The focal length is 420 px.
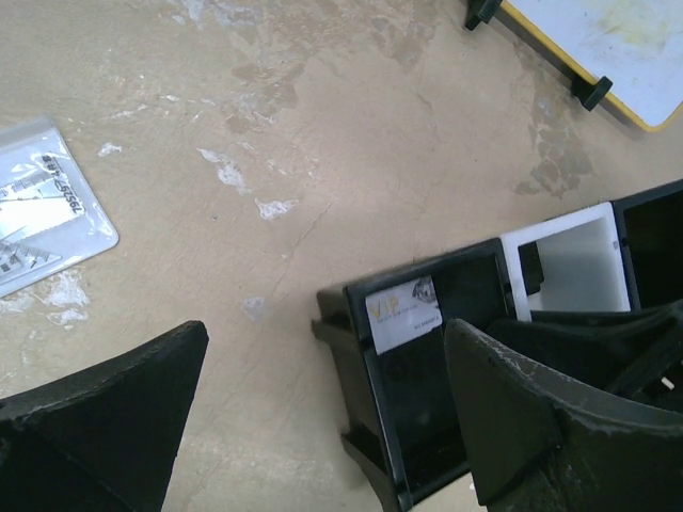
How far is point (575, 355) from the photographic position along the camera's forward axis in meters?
0.231

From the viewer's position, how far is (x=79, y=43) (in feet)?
0.810

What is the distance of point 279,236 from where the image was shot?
0.295m

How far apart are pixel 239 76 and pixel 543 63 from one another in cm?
30.5

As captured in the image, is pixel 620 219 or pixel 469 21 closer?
pixel 620 219

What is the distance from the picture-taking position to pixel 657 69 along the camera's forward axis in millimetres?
407

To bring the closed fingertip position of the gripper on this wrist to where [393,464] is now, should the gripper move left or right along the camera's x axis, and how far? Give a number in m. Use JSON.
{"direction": "right", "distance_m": 0.035}

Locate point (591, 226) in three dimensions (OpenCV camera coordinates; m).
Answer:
(0.186, -0.025, 0.313)

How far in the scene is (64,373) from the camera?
0.240 m

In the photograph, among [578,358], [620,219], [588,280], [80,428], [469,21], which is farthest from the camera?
[469,21]

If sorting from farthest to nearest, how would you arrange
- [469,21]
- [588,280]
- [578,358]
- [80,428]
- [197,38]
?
1. [469,21]
2. [588,280]
3. [197,38]
4. [578,358]
5. [80,428]

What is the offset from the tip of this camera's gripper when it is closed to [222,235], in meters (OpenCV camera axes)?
(-0.076, -0.041, 0.131)

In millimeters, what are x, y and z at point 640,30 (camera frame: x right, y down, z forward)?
(275, -215, 384)

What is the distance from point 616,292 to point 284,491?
0.935 ft

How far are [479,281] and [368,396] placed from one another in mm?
113

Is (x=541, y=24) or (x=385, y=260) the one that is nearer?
(x=385, y=260)

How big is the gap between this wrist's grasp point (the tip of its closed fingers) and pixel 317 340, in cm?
16.2

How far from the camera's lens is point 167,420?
114 millimetres

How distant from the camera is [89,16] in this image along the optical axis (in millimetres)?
249

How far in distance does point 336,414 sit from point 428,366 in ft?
0.260

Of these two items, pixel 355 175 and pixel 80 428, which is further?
pixel 355 175

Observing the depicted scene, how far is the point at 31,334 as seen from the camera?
23.4 cm

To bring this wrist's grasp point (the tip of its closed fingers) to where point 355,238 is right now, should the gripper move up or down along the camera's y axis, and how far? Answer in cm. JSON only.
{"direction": "up", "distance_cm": 4.1}

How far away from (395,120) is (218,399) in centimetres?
25.0

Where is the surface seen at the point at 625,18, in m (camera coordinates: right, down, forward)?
(0.256, -0.221, 0.377)

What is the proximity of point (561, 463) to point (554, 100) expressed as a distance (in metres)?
0.432

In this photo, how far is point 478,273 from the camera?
0.949ft
